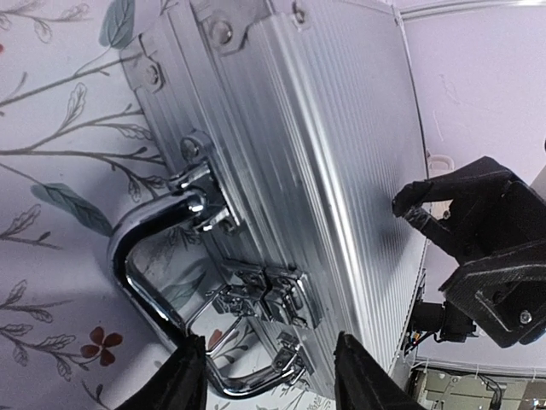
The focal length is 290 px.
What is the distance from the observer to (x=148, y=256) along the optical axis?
9.7 centimetres

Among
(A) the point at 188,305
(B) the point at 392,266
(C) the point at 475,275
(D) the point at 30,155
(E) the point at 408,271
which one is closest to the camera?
(D) the point at 30,155

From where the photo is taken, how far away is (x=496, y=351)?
0.556 metres

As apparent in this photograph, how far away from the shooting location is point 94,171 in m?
0.081

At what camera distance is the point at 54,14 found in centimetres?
6.3

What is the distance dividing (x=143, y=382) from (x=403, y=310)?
0.488 ft

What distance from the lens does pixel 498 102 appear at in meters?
0.562

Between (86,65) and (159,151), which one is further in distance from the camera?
(159,151)

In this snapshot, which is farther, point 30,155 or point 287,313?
point 287,313

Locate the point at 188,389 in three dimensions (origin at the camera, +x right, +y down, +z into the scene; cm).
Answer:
(-2.4, 5.6, 7.2)

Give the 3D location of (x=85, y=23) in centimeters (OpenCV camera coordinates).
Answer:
(-6.3, -6.1, 7.3)

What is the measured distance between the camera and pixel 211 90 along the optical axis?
0.072 m

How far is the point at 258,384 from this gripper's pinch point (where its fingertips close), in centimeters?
4.1

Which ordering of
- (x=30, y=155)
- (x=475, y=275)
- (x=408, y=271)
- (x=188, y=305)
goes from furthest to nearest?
(x=408, y=271), (x=188, y=305), (x=475, y=275), (x=30, y=155)

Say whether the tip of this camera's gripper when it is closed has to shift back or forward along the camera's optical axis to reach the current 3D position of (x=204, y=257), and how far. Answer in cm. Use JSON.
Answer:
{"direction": "forward", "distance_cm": 2.4}

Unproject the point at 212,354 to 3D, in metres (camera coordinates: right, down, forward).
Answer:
(-0.026, 0.070, 0.119)

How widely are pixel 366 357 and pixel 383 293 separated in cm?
5.4

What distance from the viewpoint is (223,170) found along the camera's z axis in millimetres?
85

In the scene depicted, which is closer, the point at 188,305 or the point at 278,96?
the point at 278,96

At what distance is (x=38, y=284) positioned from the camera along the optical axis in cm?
6.5

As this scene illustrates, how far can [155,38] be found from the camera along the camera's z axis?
7.2 centimetres

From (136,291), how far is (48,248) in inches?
1.23

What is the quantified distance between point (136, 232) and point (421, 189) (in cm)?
12.2

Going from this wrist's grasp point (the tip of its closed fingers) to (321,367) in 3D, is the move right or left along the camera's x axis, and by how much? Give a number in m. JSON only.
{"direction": "right", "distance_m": 0.025}

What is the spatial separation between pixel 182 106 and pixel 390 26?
0.511ft

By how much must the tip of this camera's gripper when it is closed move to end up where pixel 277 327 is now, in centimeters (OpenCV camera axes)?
(0.3, 0.5, 3.0)

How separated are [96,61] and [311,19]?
71 millimetres
